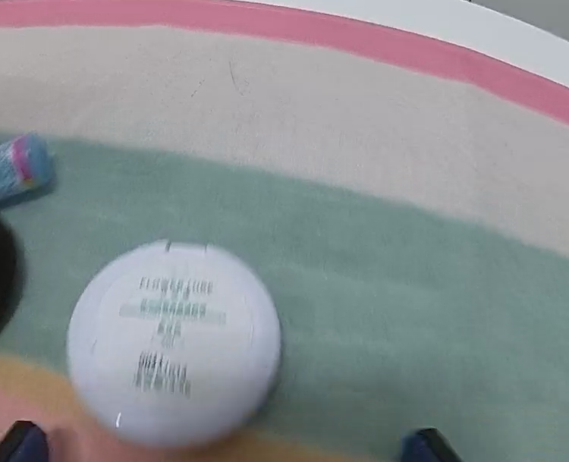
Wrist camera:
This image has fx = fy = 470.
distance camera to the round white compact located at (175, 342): 11.0 cm.
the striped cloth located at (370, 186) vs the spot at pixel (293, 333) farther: The striped cloth located at (370, 186).
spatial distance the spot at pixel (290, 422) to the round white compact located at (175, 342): 3.8 cm.
